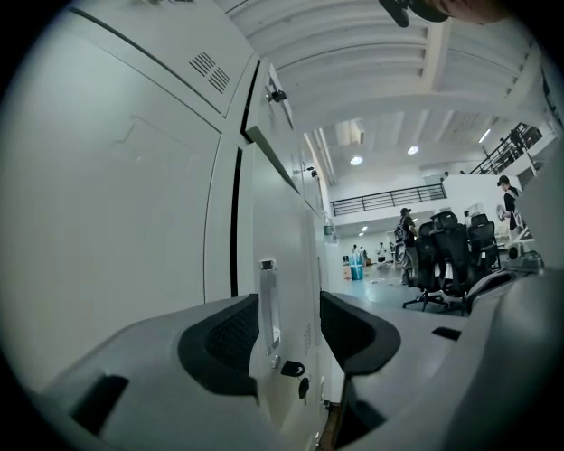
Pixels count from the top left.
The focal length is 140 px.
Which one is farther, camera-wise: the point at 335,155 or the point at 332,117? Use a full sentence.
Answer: Looking at the point at 335,155 and the point at 332,117, the one further back is the point at 335,155.
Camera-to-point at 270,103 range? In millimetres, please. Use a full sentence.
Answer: In this image, the depth of the point at 270,103 is roughly 243 mm.
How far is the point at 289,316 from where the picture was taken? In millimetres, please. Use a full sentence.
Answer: Relative to the camera, the point at 289,316 sits at a depth of 191 mm.
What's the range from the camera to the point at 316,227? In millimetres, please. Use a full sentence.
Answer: The point at 316,227 sits 513 mm from the camera.
